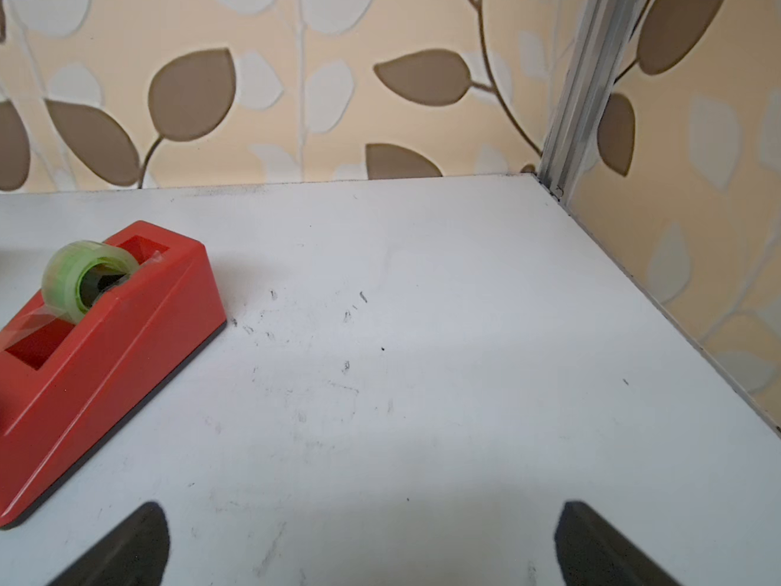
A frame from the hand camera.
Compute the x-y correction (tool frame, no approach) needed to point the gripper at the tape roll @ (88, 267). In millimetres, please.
143mm left, 8mm up
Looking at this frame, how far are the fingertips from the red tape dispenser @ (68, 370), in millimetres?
170mm
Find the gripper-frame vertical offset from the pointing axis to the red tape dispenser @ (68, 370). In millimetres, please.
26mm down
